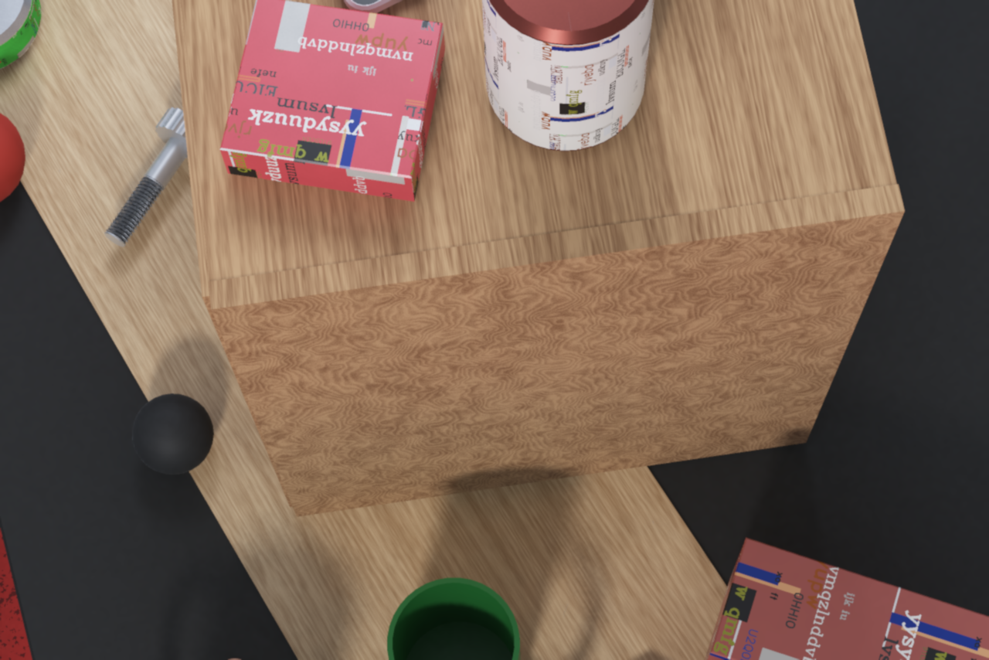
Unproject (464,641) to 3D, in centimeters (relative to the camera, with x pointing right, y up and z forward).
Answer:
(-1.8, -18.6, 121.0)

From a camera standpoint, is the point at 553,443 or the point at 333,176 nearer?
the point at 333,176

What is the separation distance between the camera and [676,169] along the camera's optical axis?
0.931 metres

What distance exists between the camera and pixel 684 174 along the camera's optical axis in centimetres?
93.0

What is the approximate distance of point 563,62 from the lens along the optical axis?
0.851m

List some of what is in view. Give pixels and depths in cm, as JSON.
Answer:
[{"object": "box", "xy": [334, 99], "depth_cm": 91.7}]

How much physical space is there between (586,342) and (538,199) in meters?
0.121

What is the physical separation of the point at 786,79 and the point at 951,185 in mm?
402

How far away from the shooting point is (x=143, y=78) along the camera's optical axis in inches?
53.16

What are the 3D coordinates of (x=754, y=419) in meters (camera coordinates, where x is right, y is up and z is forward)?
(0.153, -0.053, 1.191)

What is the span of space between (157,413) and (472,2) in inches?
14.91

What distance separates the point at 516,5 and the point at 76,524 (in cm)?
54.9

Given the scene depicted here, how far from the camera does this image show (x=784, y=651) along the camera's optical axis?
1.107 metres

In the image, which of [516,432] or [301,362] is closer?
[301,362]

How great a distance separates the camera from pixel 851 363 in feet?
4.177

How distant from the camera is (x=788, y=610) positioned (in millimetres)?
1115

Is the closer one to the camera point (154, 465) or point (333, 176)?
point (333, 176)

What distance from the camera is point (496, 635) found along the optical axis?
121.1 centimetres
